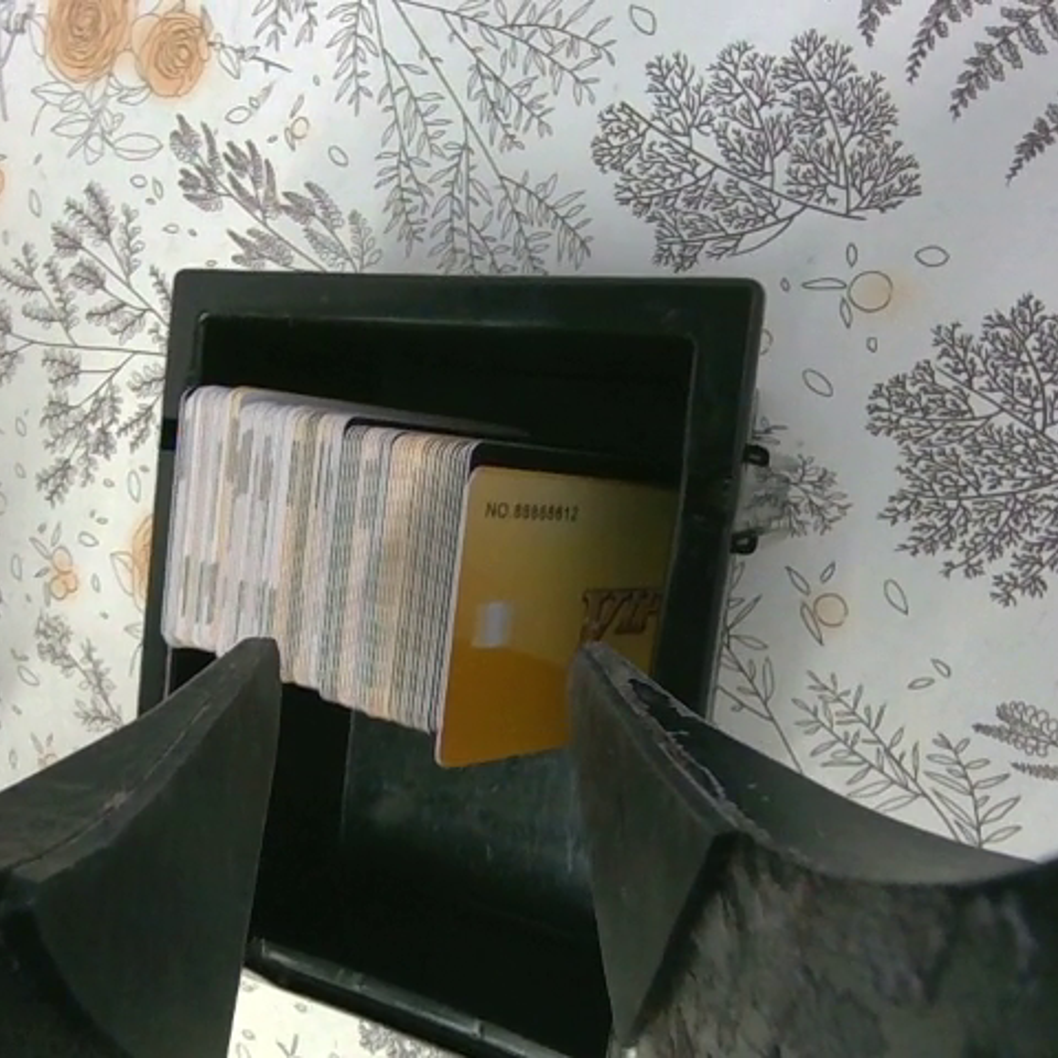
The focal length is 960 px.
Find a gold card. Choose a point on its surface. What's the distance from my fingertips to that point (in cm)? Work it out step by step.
Where the fingertips would meet: pixel (422, 657), depth: about 14.9 cm
Gold card: pixel (565, 552), depth: about 18.0 cm
Ahead = object depth - fingertip depth = 18.0 - 14.9 = 3.1 cm
Right of the fingertips: about 2.7 cm
Down from the fingertips: about -1.6 cm
Distance = sqrt(ahead^2 + right^2 + down^2) = sqrt(3.1^2 + 2.7^2 + (-1.6)^2) = 4.4 cm
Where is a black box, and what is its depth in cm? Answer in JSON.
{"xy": [422, 920], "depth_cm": 25.3}
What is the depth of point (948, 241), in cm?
20.5
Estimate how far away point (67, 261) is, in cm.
32.0
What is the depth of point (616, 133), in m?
0.24
